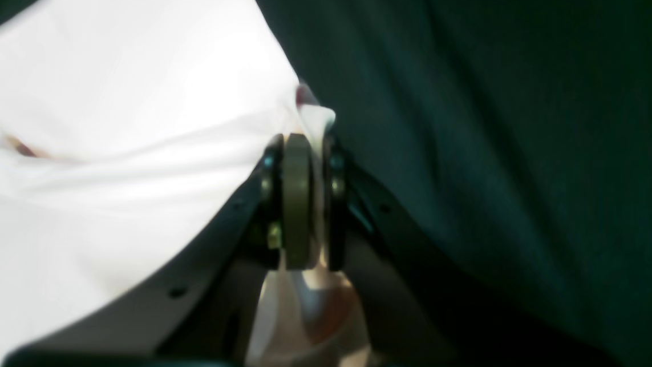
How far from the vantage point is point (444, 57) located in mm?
150

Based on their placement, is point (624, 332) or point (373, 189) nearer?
point (373, 189)

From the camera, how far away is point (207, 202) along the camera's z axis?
14.6 centimetres

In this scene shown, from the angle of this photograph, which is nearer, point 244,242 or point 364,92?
point 244,242

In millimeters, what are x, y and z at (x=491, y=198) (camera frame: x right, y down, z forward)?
(77, 7, 149)

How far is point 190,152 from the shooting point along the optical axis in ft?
0.48

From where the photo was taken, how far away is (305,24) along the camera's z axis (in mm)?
157

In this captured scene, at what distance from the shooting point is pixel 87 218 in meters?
0.15

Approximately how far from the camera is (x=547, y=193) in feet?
0.48

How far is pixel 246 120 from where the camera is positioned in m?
0.15

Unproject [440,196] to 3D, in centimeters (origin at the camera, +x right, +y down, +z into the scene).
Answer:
(5.4, 0.6, 15.1)

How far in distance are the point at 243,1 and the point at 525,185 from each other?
166 millimetres

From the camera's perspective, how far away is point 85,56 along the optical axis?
15.8 cm

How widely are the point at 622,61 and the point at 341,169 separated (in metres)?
0.15

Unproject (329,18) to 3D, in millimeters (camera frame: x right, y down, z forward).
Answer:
(1, -82, 156)

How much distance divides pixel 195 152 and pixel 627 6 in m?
0.21

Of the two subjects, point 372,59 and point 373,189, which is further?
point 372,59

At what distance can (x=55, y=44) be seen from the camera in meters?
0.16

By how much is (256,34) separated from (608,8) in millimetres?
163

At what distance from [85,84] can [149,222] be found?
0.267 ft
